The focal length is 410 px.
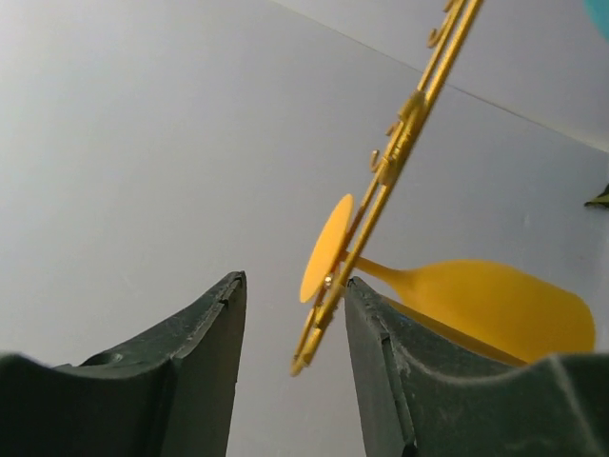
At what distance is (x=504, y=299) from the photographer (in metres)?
0.226

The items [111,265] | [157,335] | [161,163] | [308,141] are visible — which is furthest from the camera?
[308,141]

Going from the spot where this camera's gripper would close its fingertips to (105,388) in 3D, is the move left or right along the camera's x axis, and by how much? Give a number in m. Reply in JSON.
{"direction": "left", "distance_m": 0.018}

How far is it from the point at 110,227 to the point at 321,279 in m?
0.247

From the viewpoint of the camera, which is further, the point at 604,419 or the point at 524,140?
the point at 524,140

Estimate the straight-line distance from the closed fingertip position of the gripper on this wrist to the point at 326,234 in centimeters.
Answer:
14.2

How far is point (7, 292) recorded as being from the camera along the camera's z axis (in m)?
0.346

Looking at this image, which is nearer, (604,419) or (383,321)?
(604,419)

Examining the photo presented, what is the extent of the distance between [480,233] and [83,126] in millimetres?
455

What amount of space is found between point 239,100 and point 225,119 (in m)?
0.033

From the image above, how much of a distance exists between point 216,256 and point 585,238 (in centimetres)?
44.7

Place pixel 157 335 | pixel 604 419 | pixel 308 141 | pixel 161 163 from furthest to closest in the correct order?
1. pixel 308 141
2. pixel 161 163
3. pixel 157 335
4. pixel 604 419

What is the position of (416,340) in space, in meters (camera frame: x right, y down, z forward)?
(0.023, 0.023, 0.085)

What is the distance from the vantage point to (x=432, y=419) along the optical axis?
0.054 metres

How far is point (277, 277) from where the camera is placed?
401mm

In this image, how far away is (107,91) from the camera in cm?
45.3

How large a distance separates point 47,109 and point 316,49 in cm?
33.0

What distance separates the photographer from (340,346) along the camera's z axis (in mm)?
383

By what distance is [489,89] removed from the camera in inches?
22.31

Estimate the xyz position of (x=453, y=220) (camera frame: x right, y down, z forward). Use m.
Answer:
(0.173, -0.009, 0.479)

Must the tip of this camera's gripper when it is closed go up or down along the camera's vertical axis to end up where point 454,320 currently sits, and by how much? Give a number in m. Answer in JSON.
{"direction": "down", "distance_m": 0.032}

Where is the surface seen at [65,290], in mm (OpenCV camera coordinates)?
(-210, 55, 357)

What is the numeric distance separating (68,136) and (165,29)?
0.622 ft

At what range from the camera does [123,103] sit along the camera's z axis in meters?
0.451

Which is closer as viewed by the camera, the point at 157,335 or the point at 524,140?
the point at 157,335

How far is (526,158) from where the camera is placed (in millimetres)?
549

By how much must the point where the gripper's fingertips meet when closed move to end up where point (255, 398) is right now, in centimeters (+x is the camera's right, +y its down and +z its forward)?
(-3.8, 12.6, 19.9)
